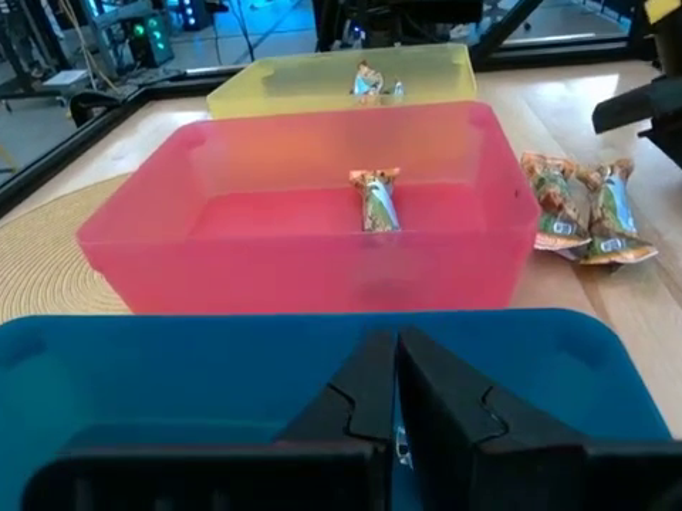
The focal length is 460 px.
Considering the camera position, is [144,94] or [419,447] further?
[144,94]

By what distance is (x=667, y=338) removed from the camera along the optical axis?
9.48 inches

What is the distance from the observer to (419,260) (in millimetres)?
237

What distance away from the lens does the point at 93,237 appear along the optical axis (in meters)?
0.267

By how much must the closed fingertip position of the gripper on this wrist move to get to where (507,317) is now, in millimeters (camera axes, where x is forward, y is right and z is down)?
(68, 53, 4)

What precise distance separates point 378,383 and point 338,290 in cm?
18.3

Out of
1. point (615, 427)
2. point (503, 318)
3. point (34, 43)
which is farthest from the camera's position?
point (34, 43)

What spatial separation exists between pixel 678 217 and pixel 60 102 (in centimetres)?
424.1

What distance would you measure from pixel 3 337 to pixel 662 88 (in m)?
0.395

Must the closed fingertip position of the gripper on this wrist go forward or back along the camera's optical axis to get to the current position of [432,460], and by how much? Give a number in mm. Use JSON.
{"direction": "back", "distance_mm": 35}

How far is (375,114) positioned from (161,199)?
0.180 m

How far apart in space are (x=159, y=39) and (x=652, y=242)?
420.4 centimetres

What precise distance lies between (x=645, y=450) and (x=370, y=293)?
22.3 centimetres

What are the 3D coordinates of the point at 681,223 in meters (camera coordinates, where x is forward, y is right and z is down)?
(0.320, 0.242, -0.023)

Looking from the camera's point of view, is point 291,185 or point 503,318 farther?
point 291,185

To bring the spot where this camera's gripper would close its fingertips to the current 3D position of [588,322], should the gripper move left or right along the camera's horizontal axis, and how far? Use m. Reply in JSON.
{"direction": "right", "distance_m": 0.081}

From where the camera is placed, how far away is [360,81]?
1.690 feet

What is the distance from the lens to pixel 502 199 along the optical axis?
0.297m

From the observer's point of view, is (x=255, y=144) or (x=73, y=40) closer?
(x=255, y=144)

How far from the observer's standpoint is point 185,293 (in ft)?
0.882

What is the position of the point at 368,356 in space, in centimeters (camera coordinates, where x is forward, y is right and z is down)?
(8.6, 0.5, 1.9)

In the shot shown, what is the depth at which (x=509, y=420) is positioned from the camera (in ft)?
0.202

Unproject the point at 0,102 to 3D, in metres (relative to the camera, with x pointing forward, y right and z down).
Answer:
(3.743, -2.761, -1.240)

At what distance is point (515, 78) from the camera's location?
24.37 inches

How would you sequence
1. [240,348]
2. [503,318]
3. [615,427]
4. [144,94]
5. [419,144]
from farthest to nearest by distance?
[144,94], [419,144], [240,348], [503,318], [615,427]

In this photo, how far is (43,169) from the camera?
506 mm

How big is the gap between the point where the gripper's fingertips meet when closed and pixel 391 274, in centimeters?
13.7
